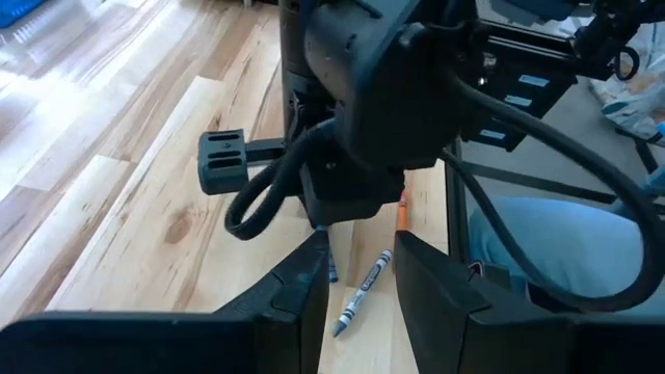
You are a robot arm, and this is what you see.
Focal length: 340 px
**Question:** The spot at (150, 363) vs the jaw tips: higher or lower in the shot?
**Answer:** lower

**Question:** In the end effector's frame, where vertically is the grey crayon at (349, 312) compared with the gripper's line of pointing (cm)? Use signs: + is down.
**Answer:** 13.2

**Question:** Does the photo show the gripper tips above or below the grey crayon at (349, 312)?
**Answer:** above

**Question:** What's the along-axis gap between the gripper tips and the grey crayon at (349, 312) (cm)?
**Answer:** 12.7

